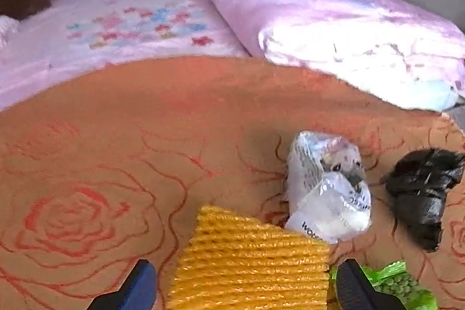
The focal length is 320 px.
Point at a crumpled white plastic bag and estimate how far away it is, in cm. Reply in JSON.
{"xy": [327, 189], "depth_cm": 17.2}
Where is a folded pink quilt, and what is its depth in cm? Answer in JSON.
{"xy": [327, 13], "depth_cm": 62.4}
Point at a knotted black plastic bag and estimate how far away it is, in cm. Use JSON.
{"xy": [425, 189], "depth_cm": 18.7}
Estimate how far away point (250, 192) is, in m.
0.215
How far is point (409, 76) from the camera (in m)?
0.740
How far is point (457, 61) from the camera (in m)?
0.795
